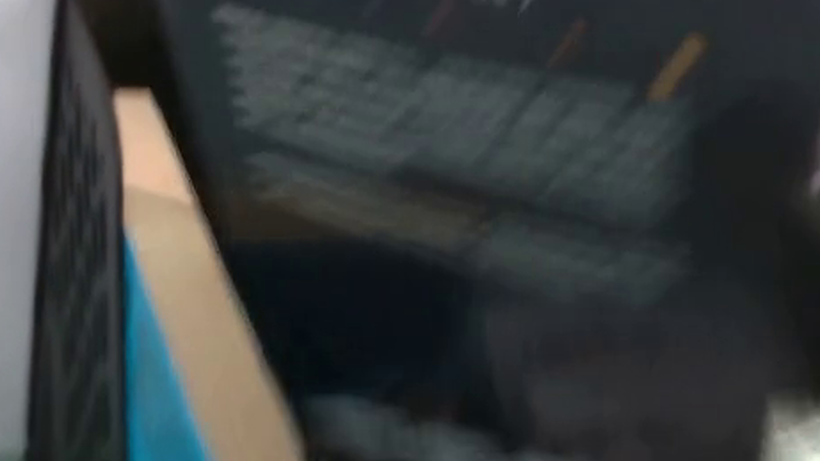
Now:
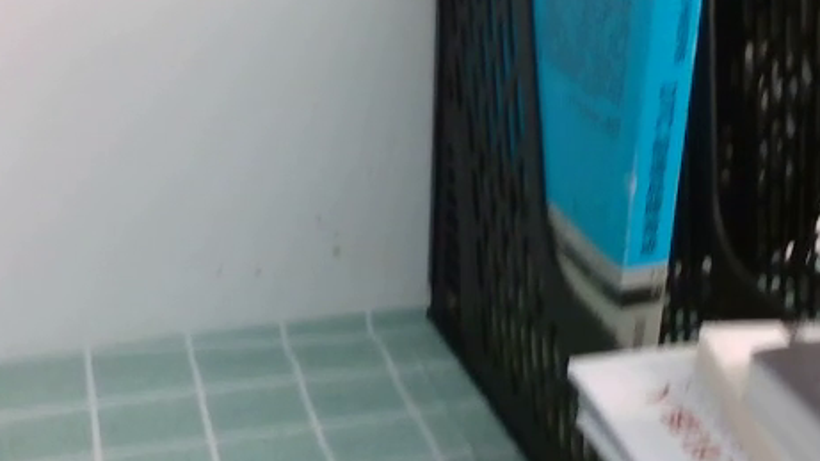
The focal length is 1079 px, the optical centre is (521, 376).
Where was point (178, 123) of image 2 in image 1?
out of view
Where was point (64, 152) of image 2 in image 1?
out of view
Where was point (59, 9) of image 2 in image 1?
out of view
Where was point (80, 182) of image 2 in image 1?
out of view
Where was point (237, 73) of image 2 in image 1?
out of view
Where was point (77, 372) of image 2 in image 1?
out of view
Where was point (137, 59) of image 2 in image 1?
out of view
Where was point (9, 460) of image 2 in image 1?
out of view
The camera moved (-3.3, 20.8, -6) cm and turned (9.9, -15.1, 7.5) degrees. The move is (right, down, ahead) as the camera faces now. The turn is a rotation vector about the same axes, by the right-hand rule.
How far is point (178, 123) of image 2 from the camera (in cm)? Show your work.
In image 1: out of view, so can't triangulate
Estimated depth ≈ 55.5 cm
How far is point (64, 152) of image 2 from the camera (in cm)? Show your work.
In image 1: out of view, so can't triangulate
Estimated depth ≈ 54.4 cm
